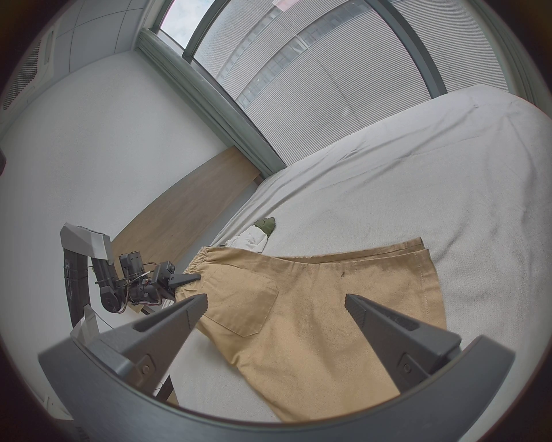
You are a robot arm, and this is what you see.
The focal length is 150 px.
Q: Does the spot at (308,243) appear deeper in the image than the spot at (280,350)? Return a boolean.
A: true
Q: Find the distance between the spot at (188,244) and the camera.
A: Its depth is about 35.5 in.
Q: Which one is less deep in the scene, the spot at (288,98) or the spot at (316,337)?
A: The spot at (316,337) is nearer.
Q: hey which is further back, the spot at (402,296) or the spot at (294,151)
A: Probably the spot at (294,151).
